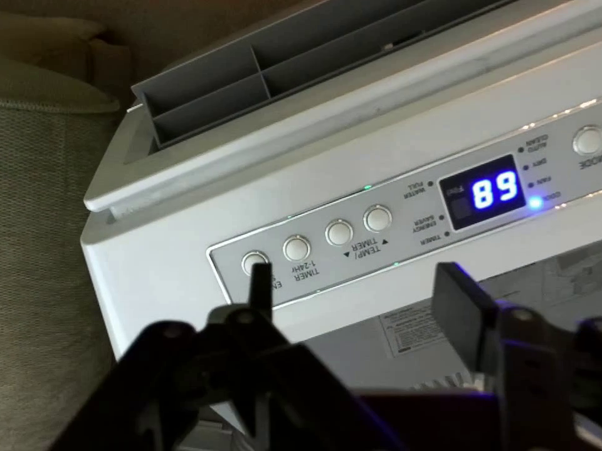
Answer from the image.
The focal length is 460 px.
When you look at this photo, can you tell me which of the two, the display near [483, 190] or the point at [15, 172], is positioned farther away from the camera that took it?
The point at [15, 172]
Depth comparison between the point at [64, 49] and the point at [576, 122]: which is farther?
The point at [64, 49]
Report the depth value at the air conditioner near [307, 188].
0.258m
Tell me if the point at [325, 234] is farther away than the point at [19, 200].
No
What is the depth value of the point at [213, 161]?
0.260m
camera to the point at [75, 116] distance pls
0.389m
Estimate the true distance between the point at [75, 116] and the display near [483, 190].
0.332m
